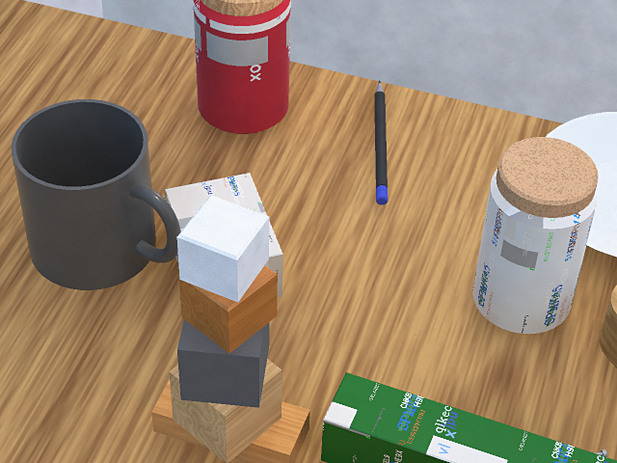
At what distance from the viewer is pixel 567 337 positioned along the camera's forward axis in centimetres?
92.3

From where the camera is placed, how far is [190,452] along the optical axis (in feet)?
2.785

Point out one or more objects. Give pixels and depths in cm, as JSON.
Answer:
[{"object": "mug", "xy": [94, 217], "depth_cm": 89.2}, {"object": "pen", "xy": [381, 146], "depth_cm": 104.1}]

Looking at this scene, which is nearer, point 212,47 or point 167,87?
point 212,47

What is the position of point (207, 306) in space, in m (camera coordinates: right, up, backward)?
(-0.056, -0.041, -0.743)

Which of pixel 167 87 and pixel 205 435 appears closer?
pixel 205 435

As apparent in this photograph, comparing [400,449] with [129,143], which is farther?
[129,143]

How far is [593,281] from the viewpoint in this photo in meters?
0.959

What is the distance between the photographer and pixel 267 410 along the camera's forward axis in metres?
0.823

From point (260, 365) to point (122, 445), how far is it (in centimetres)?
13.4

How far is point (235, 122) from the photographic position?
3.423ft

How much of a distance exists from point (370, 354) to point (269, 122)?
23.3 centimetres

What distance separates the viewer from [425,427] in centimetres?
81.2

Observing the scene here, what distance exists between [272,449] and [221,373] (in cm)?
8.2

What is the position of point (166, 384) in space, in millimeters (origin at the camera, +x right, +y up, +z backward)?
(-94, -101, -886)

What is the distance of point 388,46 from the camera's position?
1.470 m

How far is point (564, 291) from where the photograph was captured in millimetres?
895

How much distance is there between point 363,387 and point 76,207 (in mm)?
223
